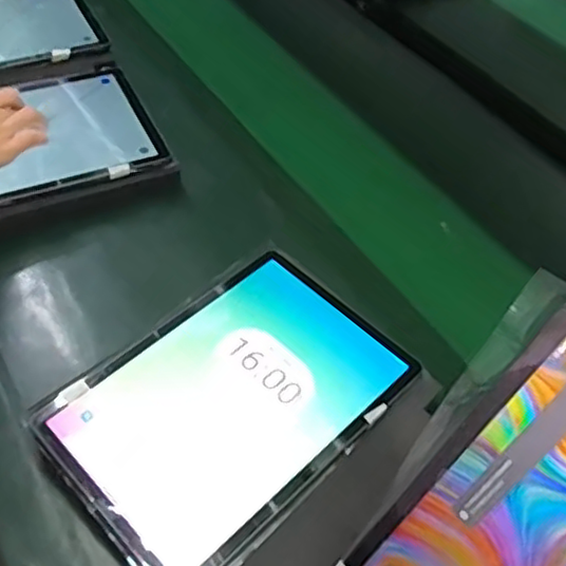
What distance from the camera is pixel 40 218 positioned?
0.61 meters

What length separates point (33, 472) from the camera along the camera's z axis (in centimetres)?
46.9

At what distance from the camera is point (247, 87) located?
2.779 ft

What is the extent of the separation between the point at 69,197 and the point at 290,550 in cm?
37.1

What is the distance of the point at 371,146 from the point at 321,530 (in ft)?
1.80

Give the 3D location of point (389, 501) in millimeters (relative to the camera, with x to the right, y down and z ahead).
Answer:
(54, 116, 373)

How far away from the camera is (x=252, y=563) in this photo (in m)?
0.44

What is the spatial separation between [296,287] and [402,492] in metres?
0.44

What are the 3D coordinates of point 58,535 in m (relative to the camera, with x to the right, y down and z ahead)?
(-0.157, 0.174, 0.453)

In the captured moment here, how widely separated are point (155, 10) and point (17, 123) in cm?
41.1

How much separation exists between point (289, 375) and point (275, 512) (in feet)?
0.35

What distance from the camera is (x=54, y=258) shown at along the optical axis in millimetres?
616

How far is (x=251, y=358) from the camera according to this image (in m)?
0.53

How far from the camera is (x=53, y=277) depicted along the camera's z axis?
0.59m

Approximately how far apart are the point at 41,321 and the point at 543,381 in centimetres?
40.3

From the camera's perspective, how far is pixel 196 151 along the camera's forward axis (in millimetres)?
677

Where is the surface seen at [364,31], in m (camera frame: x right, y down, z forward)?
(0.108, -0.353, 0.960)

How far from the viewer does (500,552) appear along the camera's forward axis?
340mm
